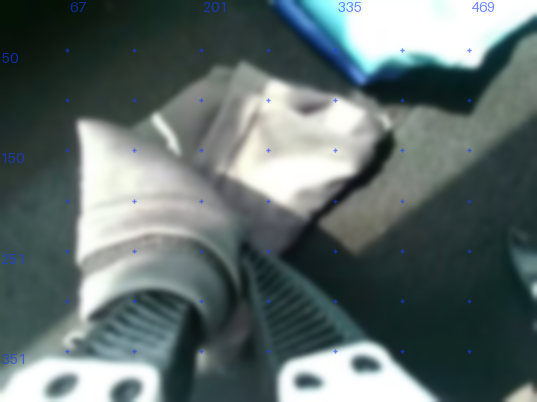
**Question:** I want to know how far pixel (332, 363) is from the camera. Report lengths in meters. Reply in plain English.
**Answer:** The depth of pixel (332, 363) is 0.077 m.

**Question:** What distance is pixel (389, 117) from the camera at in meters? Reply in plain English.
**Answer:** The scene depth at pixel (389, 117) is 0.243 m.

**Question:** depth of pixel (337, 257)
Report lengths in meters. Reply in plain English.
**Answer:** The photo places pixel (337, 257) at a depth of 0.241 m.

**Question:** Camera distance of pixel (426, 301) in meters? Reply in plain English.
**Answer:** Pixel (426, 301) is at a depth of 0.239 m.

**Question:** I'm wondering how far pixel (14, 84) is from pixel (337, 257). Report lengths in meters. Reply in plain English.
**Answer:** The vector from pixel (337, 257) to pixel (14, 84) has a length of 0.238 m.

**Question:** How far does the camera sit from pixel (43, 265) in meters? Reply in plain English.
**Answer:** From where the picture was taken, pixel (43, 265) is about 0.246 m away.

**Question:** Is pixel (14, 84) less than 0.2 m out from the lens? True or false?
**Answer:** false

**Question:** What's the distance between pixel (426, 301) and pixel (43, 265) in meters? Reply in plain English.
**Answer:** The actual distance between pixel (426, 301) and pixel (43, 265) is close to 0.244 m.

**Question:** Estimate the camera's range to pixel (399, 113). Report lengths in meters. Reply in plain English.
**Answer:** From the viewpoint of this photo, pixel (399, 113) is 0.243 m away.

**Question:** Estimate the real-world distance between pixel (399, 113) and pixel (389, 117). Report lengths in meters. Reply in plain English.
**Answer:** Measured point to point, pixel (399, 113) and pixel (389, 117) are 0.007 m apart.

